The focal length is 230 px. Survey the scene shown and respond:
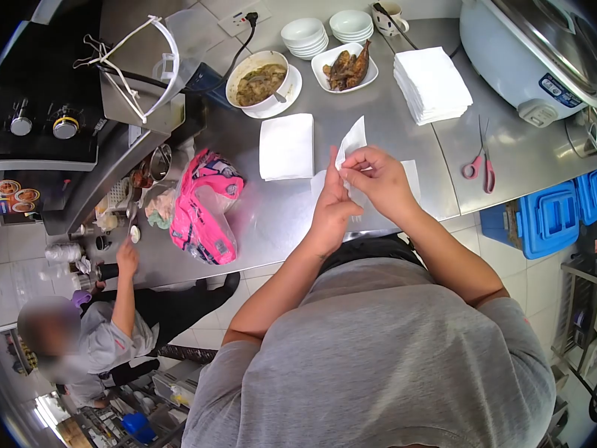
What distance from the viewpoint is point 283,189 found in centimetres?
57.4

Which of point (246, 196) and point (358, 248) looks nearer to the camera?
point (358, 248)

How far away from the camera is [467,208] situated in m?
0.424

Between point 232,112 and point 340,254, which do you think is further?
point 232,112

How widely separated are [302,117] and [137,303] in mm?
1830

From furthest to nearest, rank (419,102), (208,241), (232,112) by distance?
1. (232,112)
2. (208,241)
3. (419,102)

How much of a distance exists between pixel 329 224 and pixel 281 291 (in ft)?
0.411

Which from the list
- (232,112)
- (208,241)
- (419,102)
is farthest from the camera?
(232,112)

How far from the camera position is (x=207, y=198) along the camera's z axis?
1.749 feet

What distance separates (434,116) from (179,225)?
0.707m

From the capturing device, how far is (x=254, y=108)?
0.563m

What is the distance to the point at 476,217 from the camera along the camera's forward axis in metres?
1.078

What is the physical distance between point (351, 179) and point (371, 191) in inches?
1.42

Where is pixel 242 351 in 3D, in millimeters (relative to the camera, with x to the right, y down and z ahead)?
(-76, 171, 267)

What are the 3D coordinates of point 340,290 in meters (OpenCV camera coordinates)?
(0.059, 0.093, 0.310)

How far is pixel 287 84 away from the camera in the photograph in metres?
0.528

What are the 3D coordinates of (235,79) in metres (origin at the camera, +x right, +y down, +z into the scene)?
(-0.182, -0.415, 0.543)

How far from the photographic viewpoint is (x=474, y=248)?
1143 mm

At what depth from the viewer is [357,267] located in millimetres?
333

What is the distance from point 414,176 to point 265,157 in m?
0.347

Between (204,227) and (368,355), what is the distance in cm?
48.6

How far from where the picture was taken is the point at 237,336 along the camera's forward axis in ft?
1.066

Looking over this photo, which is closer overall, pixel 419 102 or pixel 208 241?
pixel 419 102
